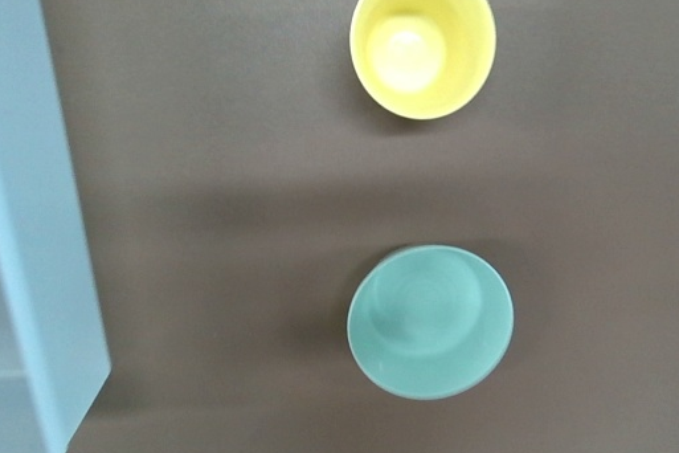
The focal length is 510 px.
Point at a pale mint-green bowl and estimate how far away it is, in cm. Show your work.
Location: (430, 318)
Edges: (348, 322), (512, 322)
Span in pixels = 512 - 348 = 164 px
Real span ≈ 12.4 cm
Depth = focal length · real span / span in pixels = 510 · 12.4 / 164 = 38.6 cm
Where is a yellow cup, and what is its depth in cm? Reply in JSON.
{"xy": [422, 27], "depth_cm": 33.6}
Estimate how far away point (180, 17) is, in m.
0.32
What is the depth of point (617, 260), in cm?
41.9
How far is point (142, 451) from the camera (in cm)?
43.9
